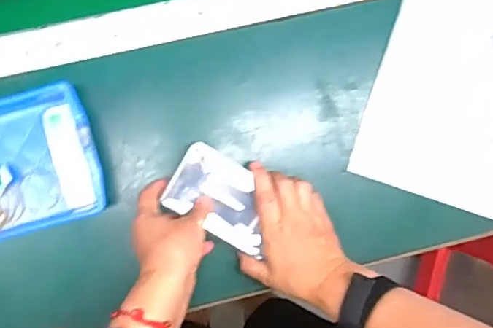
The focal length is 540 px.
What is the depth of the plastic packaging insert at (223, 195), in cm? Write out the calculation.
Edge pixels: (160, 195), (262, 255)
Real size ≈ 12.5 cm
Apparent size = √((262 - 160)² + (255 - 195)²) = 118 px
Depth = focal length · real size / apparent size = 540 · 12.5 / 118 = 57.2 cm
